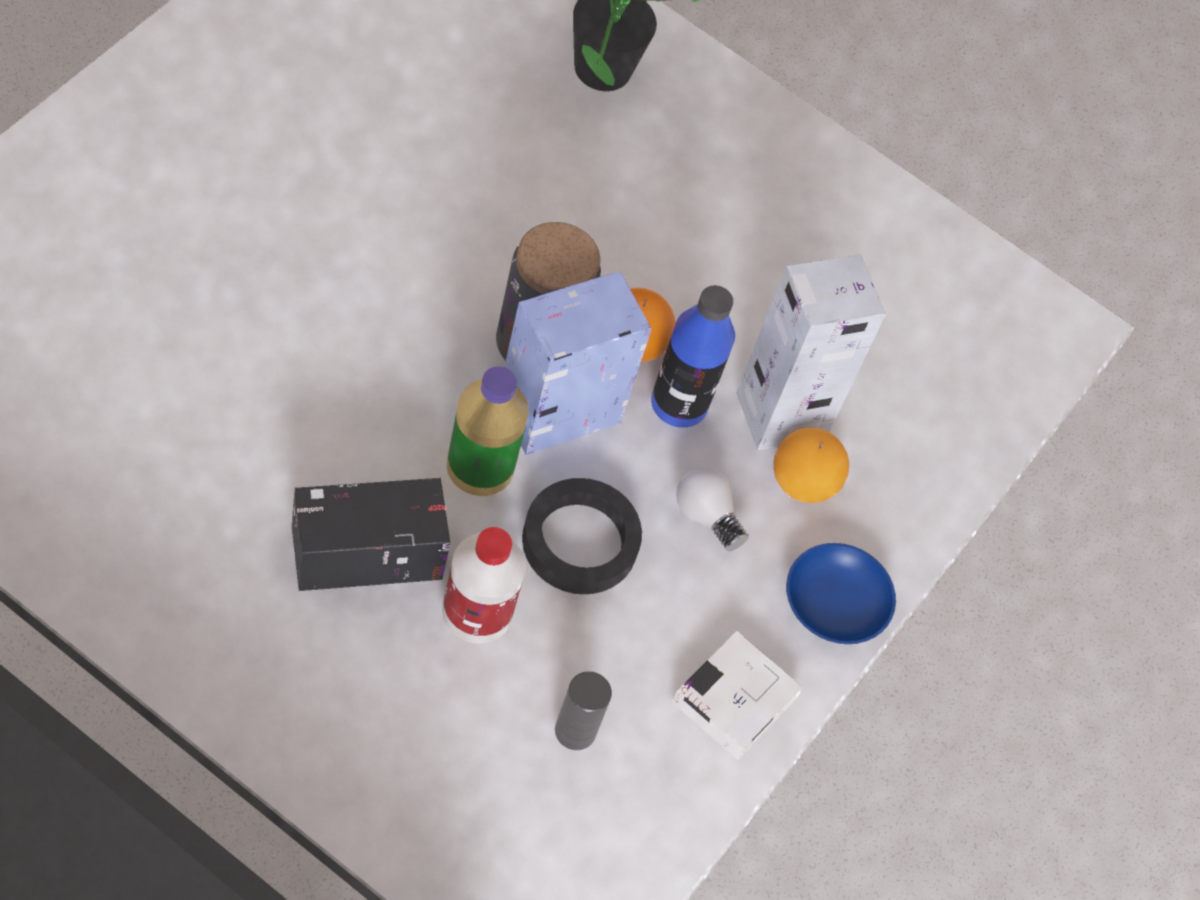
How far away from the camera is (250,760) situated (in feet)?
6.227

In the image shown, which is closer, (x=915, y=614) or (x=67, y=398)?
(x=67, y=398)

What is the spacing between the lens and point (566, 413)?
80.70 inches

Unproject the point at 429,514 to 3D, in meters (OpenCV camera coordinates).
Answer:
(-0.148, 0.056, 1.957)

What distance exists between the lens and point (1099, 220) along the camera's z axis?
349.9 cm

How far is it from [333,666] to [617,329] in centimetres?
38.2

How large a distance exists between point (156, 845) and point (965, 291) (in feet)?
3.312

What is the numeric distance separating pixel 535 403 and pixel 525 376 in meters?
0.026

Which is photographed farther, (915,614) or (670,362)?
(915,614)

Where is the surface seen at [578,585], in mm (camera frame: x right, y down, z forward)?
(-19, 120, 2009)

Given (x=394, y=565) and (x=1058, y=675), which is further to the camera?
(x=1058, y=675)

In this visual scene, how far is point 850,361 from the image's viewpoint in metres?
2.024

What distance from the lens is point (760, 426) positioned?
2.108 m

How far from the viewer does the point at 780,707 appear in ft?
6.465

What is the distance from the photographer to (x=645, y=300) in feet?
6.897

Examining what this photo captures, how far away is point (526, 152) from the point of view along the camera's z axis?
226.2 cm

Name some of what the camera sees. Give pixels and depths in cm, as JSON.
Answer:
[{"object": "box", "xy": [737, 694], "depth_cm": 197.0}]

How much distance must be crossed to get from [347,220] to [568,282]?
28.9cm
